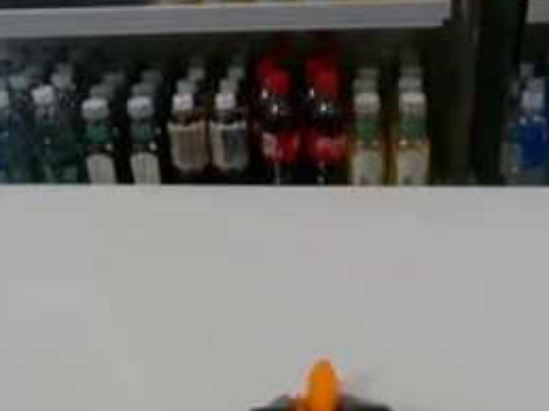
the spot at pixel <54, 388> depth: 24 centimeters
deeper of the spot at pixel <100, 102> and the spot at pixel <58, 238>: the spot at pixel <100, 102>
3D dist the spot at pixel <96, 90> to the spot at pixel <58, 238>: 90 centimeters
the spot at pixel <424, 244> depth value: 31 centimeters
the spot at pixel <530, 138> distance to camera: 108 centimeters
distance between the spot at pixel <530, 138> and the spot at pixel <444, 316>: 89 centimeters
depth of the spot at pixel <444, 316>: 26 centimeters
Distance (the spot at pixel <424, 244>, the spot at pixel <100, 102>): 92 centimeters
